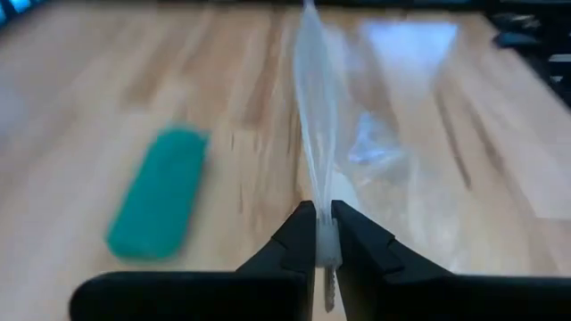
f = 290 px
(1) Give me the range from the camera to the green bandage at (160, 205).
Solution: Approx. 20.5 cm
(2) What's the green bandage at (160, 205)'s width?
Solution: Approx. 4.9 cm
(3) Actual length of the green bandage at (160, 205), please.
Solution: Approx. 11.2 cm
